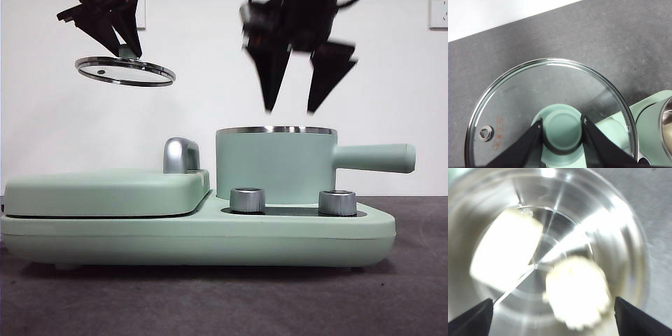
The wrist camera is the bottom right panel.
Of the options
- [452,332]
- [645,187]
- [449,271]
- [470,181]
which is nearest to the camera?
[452,332]

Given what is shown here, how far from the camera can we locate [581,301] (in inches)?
6.52

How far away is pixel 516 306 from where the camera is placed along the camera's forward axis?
0.198 m

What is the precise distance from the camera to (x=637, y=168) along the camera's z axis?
28.4cm

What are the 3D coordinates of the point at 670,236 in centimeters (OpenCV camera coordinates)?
(14.7, -2.1, 29.3)

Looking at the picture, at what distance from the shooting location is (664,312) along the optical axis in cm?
29.9

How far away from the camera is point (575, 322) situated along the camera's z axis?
0.166 meters

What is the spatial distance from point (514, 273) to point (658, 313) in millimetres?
226

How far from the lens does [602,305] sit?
164 mm

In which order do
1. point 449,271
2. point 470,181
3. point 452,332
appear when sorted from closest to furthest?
1. point 452,332
2. point 470,181
3. point 449,271

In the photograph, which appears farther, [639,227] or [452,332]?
[639,227]

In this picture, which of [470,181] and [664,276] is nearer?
[470,181]

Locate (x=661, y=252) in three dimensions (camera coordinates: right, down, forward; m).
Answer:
(0.135, 0.000, 0.293)

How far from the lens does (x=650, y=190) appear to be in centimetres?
28.7

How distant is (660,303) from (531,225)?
0.744 feet

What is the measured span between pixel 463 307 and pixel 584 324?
9.5 centimetres

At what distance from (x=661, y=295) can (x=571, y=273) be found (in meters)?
0.185

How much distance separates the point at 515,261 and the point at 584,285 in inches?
2.20

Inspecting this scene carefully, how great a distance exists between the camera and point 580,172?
0.146 metres

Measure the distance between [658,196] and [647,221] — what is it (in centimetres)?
3.6

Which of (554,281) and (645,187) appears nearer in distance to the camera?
(554,281)

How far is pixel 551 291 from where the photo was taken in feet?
0.583

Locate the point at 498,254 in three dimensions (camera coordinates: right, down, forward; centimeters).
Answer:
(-4.4, 0.2, 15.3)
